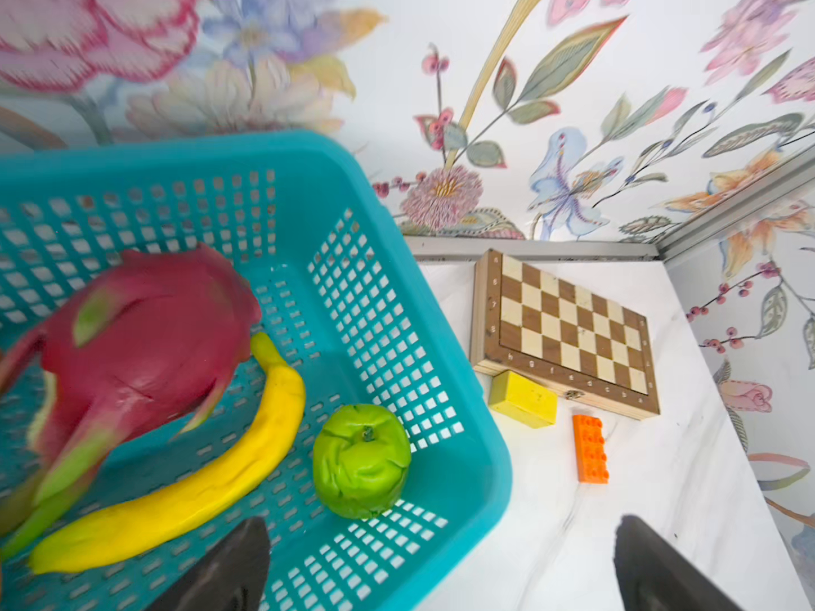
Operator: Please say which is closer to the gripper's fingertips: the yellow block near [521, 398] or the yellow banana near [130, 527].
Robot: The yellow banana.
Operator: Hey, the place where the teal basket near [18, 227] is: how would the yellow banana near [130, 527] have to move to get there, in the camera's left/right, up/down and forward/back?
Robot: Left: 1.7 in / up: 5.7 in / back: 0.6 in.
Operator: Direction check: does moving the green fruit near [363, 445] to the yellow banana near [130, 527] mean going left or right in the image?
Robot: Left.
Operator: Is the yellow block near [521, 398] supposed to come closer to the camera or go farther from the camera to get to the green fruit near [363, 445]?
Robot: Closer.
